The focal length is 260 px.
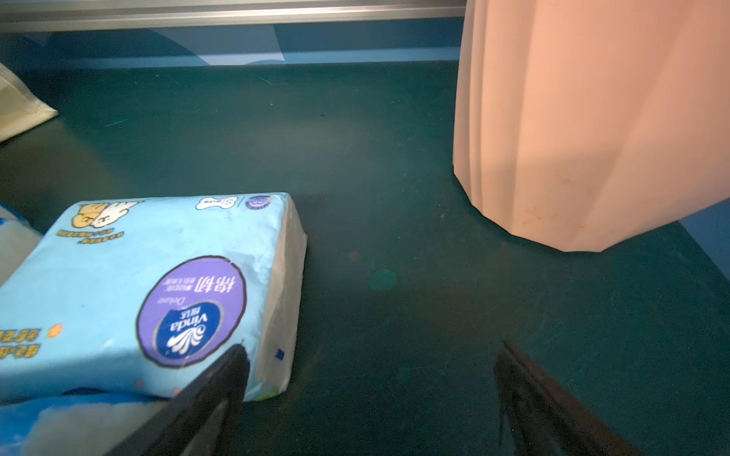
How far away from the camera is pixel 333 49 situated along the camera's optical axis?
377mm

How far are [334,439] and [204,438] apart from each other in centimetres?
8.0

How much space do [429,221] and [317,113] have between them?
0.197 metres

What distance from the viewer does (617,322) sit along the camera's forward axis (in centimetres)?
16.5

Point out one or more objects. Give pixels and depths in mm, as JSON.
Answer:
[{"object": "paler tissue pack", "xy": [138, 284], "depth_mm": 125}, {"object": "flowerpot", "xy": [584, 119], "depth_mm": 111}]

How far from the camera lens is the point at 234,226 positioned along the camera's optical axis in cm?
14.6

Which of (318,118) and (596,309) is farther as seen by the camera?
(318,118)

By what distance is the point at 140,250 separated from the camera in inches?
5.40

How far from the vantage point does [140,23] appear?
328mm

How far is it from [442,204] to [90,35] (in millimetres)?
544

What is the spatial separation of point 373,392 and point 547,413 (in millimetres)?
99

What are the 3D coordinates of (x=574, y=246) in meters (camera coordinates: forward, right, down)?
(0.178, 0.147, 0.016)

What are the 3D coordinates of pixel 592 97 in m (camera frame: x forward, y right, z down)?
(0.104, 0.094, -0.047)

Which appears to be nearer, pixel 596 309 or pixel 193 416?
pixel 193 416

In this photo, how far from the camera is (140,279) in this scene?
0.127m

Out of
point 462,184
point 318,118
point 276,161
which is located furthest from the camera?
point 318,118

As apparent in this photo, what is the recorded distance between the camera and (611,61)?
94 mm

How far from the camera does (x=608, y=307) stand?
6.69 inches
